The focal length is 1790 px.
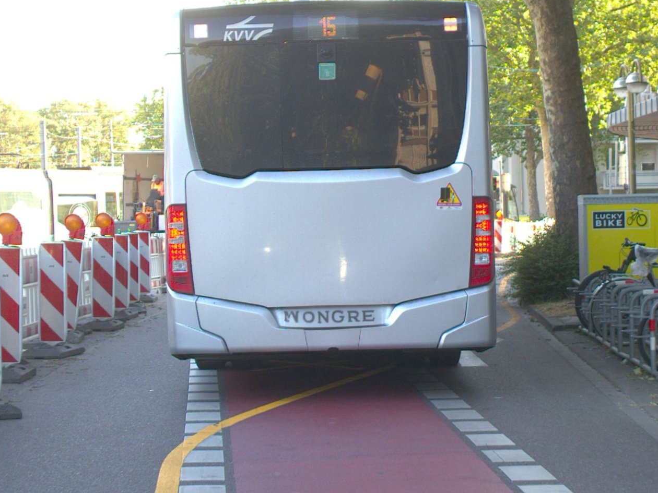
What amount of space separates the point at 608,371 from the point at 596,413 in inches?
131

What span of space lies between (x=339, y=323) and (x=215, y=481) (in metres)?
3.35

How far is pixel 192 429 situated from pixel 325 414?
1234mm

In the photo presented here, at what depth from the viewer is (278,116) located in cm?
1304

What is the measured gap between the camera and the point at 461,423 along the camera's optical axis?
1250 centimetres

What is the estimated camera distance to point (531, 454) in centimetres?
1088

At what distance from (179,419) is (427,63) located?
315 centimetres

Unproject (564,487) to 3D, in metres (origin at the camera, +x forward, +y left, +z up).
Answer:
(9.72, -1.27, -1.29)

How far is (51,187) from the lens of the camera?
203 ft

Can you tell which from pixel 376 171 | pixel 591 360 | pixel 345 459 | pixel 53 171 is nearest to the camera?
pixel 345 459

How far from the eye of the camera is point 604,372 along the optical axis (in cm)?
1628

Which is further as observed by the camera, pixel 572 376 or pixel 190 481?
pixel 572 376

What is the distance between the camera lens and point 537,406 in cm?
1348

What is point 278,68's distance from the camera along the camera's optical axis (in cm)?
1304

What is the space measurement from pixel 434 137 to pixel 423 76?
0.46 m

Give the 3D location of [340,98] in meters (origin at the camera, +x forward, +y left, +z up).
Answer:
(13.06, -0.08, 1.07)

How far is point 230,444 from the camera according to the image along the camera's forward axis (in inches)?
452

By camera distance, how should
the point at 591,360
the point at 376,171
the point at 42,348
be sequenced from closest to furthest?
the point at 376,171 < the point at 591,360 < the point at 42,348

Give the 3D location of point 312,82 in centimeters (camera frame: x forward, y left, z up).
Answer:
(1306, 12, 119)

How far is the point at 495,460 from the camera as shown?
10.6m

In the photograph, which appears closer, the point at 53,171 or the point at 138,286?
the point at 138,286

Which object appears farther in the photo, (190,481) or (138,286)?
(138,286)

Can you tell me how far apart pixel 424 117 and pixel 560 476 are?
146 inches
